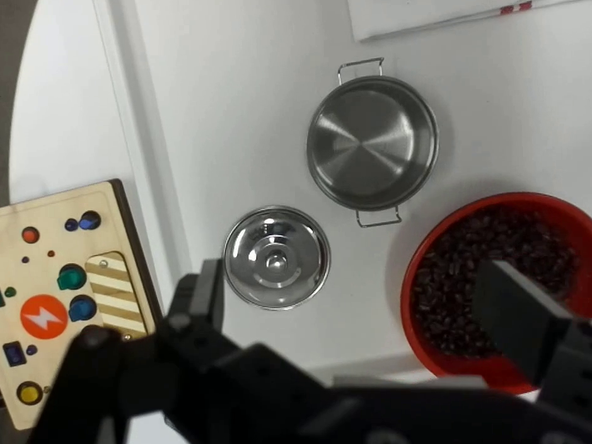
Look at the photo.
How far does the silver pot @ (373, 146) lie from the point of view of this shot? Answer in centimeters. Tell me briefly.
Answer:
About 38.3 centimeters.
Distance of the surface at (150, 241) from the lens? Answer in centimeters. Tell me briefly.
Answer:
About 36.8 centimeters from the camera.
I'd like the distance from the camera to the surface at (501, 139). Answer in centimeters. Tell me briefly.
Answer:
Roughly 39.8 centimeters.
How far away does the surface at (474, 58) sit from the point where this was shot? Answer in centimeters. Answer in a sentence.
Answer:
That's 38.4 centimeters.
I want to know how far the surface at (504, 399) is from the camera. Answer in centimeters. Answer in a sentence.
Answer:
I'd estimate 9.7 centimeters.
